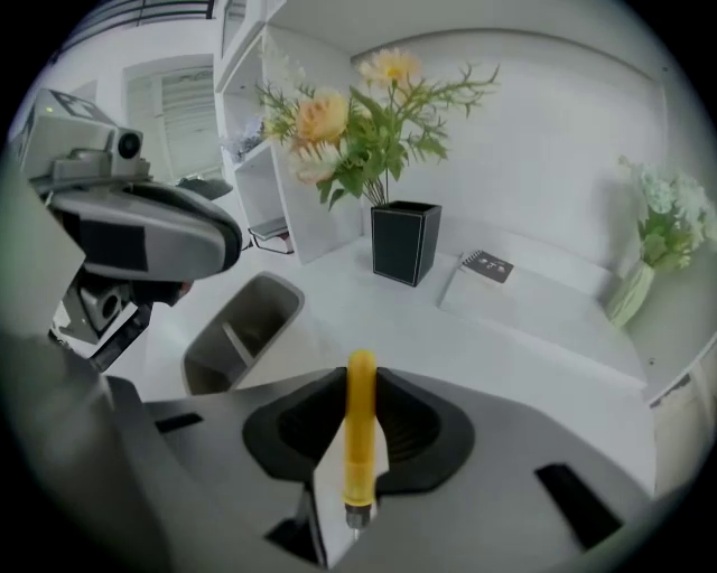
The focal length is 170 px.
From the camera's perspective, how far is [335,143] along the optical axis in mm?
98

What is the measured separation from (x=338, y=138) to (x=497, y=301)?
0.904ft

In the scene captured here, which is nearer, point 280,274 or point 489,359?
point 489,359

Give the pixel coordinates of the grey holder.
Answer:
(252, 318)

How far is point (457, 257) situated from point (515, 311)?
18.7cm

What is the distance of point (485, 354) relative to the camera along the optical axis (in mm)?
164

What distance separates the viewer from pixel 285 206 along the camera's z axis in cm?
29.2

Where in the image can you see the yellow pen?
[360,448]

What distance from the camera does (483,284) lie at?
242 mm

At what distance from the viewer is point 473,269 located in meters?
0.267

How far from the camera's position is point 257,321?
170 mm

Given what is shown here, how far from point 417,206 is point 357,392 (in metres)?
0.294

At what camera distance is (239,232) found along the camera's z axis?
71mm

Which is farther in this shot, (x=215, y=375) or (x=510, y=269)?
(x=510, y=269)

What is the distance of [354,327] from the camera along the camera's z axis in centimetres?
21.8

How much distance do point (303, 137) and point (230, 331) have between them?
17.8 centimetres

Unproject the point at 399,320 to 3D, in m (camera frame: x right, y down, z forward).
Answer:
(0.051, 0.046, 0.221)

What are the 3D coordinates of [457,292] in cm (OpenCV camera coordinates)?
(14.5, 0.9, 23.5)

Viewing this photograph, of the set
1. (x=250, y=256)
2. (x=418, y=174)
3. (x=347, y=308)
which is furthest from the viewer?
(x=250, y=256)
